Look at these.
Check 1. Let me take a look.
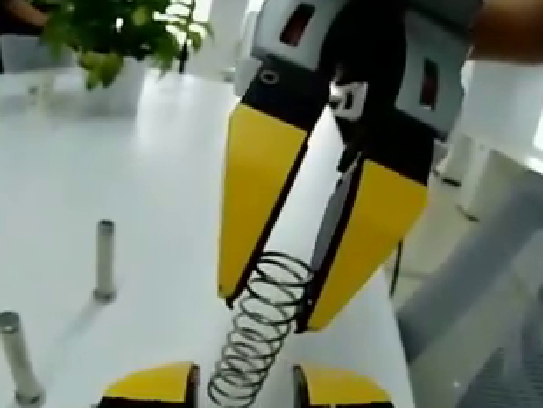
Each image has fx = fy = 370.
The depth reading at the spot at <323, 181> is 59.6 centimeters.
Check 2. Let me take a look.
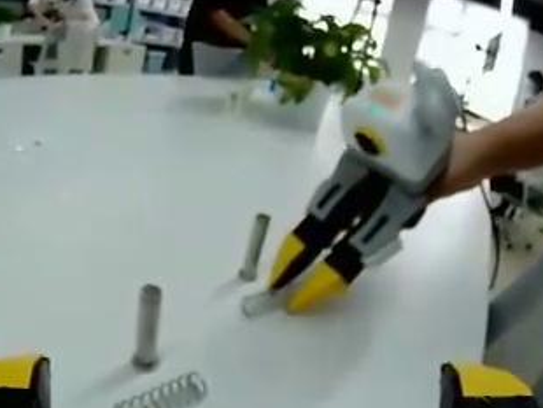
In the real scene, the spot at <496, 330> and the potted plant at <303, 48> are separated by 73.9 centimeters, point to point.
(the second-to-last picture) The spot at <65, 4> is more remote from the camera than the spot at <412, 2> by 46.6 centimeters.
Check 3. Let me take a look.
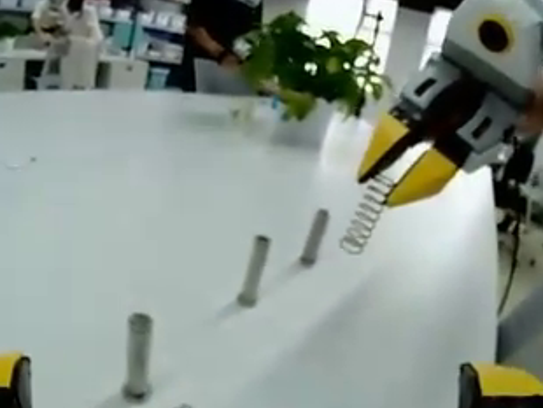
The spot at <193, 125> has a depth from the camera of 85.9 centimeters.
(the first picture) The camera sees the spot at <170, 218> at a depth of 36.4 centimeters.
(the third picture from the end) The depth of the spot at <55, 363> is 16.9 centimeters.
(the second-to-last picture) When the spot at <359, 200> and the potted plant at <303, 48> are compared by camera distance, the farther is the potted plant at <303, 48>.
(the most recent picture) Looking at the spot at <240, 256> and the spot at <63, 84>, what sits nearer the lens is the spot at <240, 256>.
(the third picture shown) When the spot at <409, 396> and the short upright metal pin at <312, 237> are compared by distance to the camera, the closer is the spot at <409, 396>.
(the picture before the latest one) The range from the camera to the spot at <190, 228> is 36.3 centimeters.
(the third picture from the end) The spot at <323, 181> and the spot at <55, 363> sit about 49.0 centimeters from each other.
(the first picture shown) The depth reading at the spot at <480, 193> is 309.5 centimeters.
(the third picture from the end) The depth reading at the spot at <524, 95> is 325.8 centimeters.
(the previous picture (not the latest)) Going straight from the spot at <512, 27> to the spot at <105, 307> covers 485.1 centimeters.
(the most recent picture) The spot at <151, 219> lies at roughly 38.4 centimeters from the camera.
